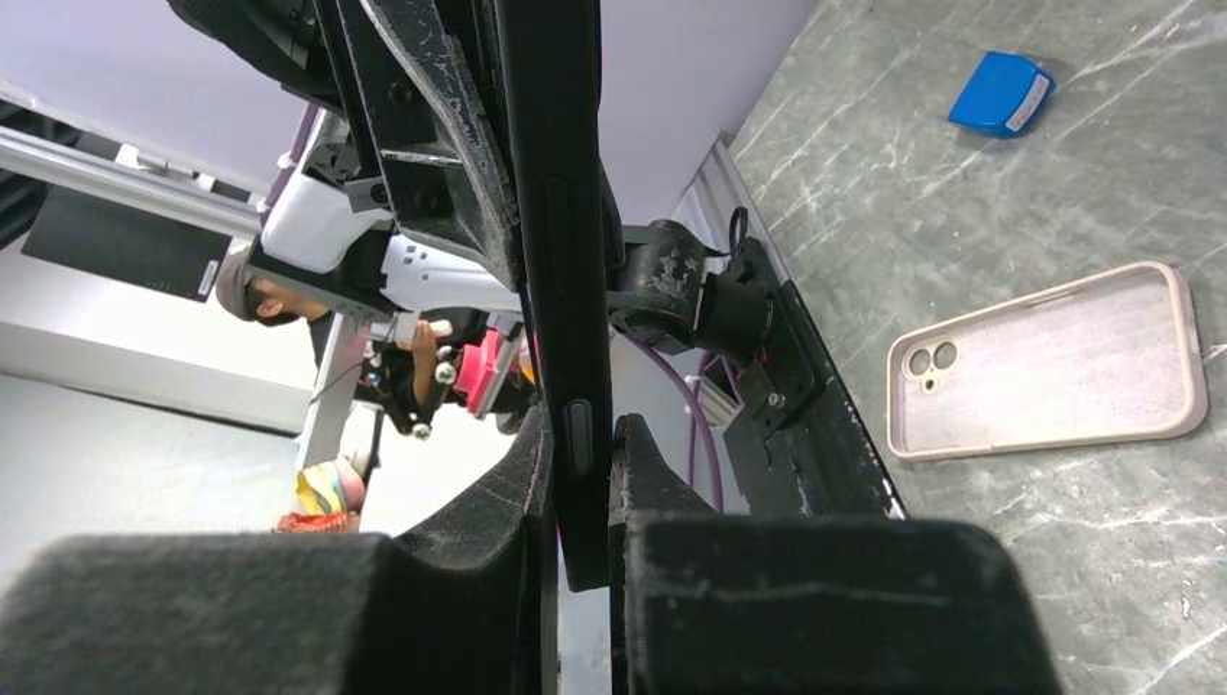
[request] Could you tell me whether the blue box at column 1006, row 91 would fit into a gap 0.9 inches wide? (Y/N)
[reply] N
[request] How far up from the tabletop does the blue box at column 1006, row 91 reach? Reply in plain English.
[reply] In this pose, the height of the blue box at column 1006, row 91 is 1 inch.
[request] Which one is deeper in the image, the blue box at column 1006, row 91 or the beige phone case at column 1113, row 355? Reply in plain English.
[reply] Between the beige phone case at column 1113, row 355 and the blue box at column 1006, row 91, the object deeper in the scene is the blue box.
